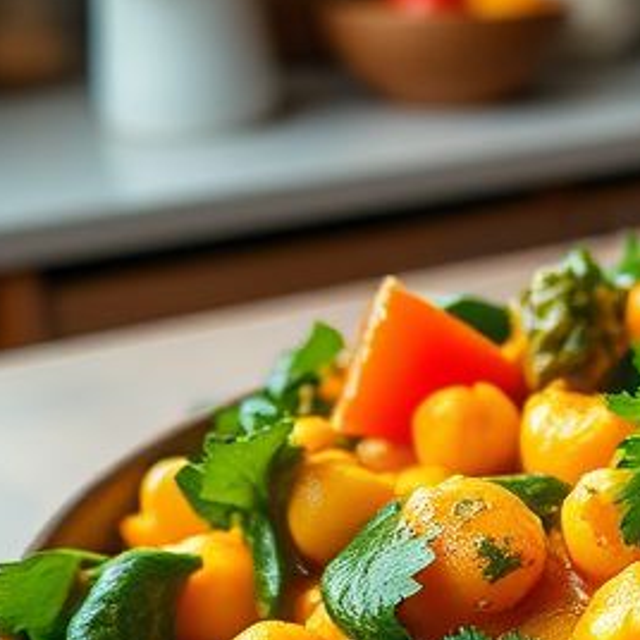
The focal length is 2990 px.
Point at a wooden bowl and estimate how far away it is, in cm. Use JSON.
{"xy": [440, 51], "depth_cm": 176.9}
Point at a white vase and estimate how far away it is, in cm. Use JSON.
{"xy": [175, 34], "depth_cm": 171.5}
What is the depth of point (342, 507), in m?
0.931
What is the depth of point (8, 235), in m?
1.538
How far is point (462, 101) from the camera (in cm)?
180.2
